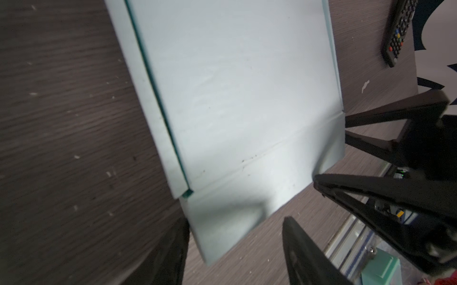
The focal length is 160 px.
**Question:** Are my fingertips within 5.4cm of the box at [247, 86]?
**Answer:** No

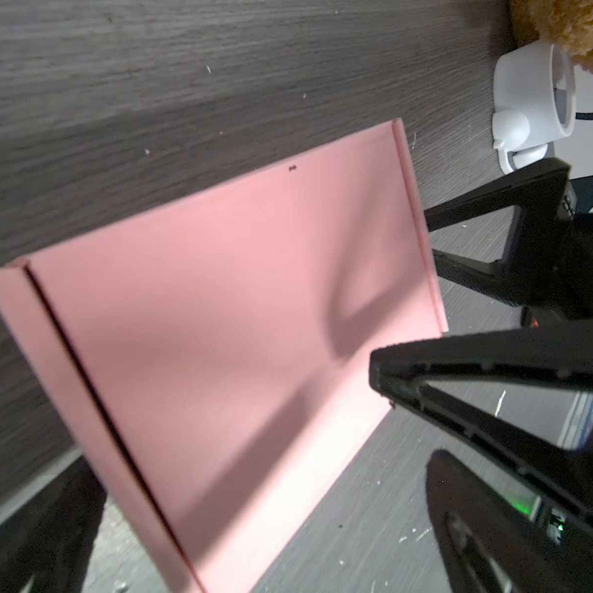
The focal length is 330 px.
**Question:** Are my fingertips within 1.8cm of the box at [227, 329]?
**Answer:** No

